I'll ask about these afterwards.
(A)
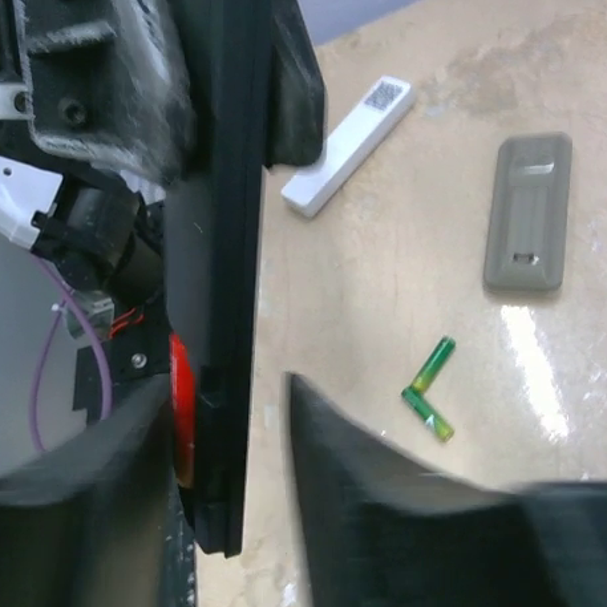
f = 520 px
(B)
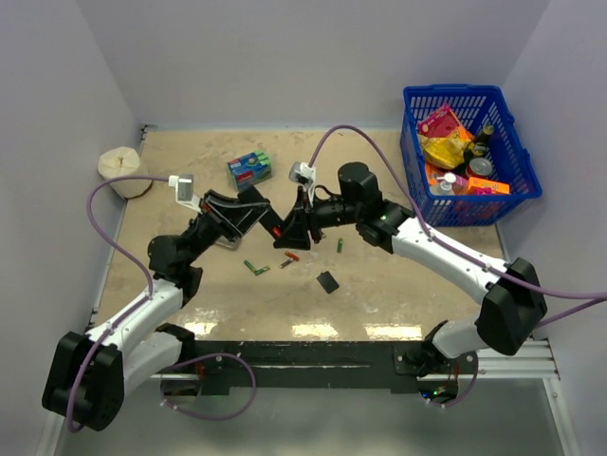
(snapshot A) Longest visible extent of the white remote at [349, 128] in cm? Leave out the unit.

15.2

